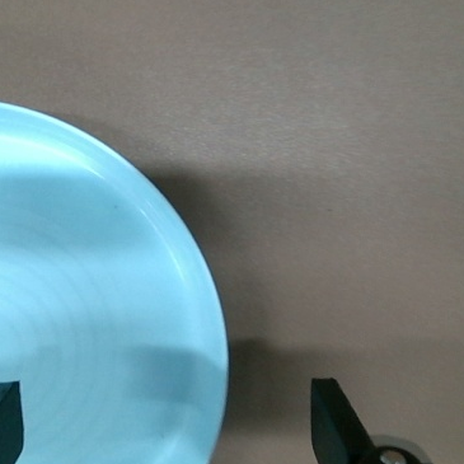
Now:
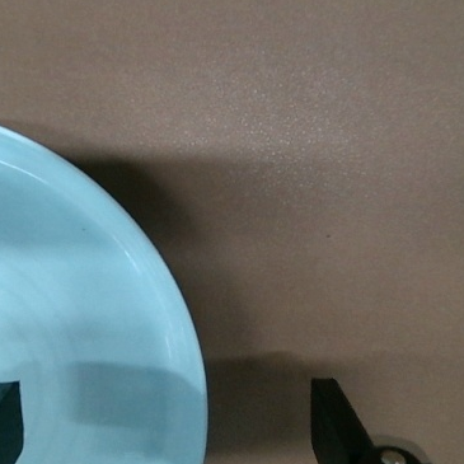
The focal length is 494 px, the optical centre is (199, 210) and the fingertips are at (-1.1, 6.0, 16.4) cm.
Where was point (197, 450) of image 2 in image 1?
[214, 424]
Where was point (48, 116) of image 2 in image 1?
[84, 107]
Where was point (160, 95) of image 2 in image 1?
[181, 89]
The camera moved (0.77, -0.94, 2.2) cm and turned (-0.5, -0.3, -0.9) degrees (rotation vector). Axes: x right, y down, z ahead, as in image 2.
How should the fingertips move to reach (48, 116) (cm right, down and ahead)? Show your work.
In image 1: (84, 107)
Lens distortion: small
Corrected for the turn = (84, 107) rotated by (0.5, 0.3, 0.9) degrees = (88, 101)
Parallax in x = 88 − 48 = 40 px
Pixels from centre = 88 − 199 = -111 px
Depth = (focal length × move right − pixels from centre × move ahead) / parallax = (494 × 0.77 − (-111) × 2.2) / 40 = (380.38 − (-244.2)) / 40 = 624.58 / 40 = 15.6 cm
Right of the camera = (x − centre x) × depth / focal length = (48 − 199) × 15.6 / 494 = -4.8 cm
Down from the camera = (y − centre y) × depth / focal length = (116 − 210) × 15.6 / 494 = -3.0 cm
Offset = (right, down, depth) − fingertips = (-4.8, -3.0, 15.6) − (-1.1, 6.0, 16.4) = (-3.7, -9.0, -0.8) cm
Between the fingers? no
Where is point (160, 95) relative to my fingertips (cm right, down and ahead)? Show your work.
In image 1: (181, 89)
Lens distortion: small
Corrected for the turn = (181, 89) rotated by (0.5, 0.3, 0.9) degrees = (185, 84)
Parallax in x = 185 − 160 = 25 px
Pixels from centre = 185 − 199 = -14 px
Depth = (focal length × move right − pixels from centre × move ahead) / parallax = (494 × 0.77 − (-14) × 2.2) / 25 = (380.38 − (-30.8)) / 25 = 411.18 / 25 = 16.4 cm
Right of the camera = (x − centre x) × depth / focal length = (160 − 199) × 16.4 / 494 = -1.3 cm
Down from the camera = (y − centre y) × depth / focal length = (95 − 210) × 16.4 / 494 = -3.8 cm
Offset = (right, down, depth) − fingertips = (-1.3, -3.8, 16.4) − (-1.1, 6.0, 16.4) = (-0.2, -9.8, 0.0) cm
Between the fingers? no
